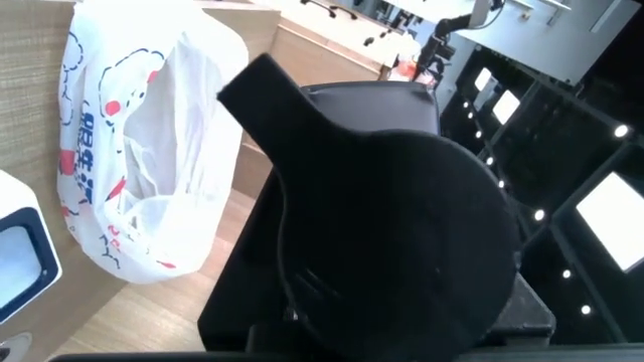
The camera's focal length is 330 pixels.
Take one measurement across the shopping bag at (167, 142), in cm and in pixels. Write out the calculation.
Real size ≈ 21.4 cm
Edge pixels: (59, 133), (239, 148)
Size in the image = √((239 - 59)² + (148 - 133)²) = 181 px
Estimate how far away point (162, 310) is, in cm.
58.3
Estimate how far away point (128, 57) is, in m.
0.269
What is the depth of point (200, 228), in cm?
50.9
